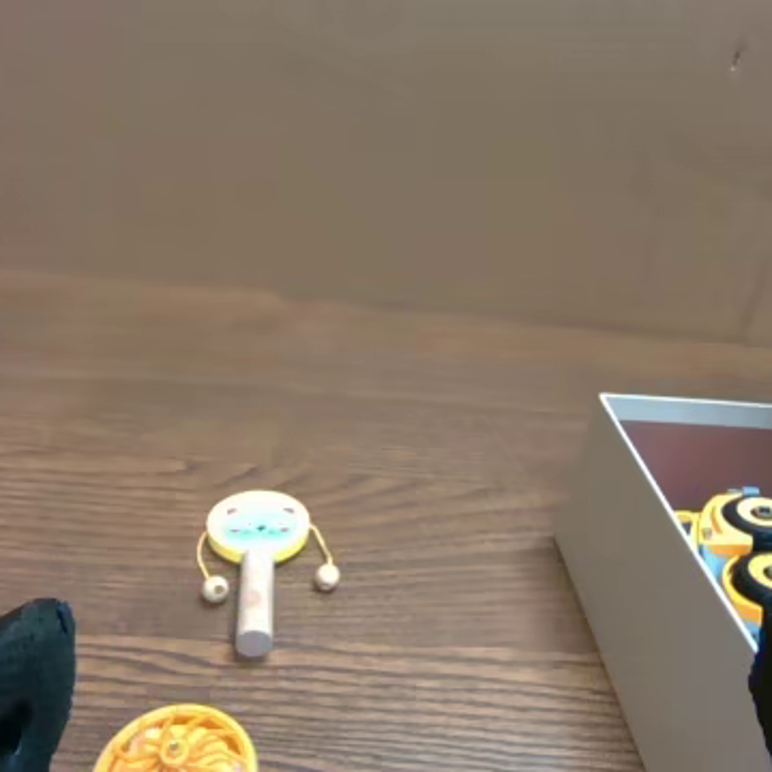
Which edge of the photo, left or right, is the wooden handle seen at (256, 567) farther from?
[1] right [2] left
1

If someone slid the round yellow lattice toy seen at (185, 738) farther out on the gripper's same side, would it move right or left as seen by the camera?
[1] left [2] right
1

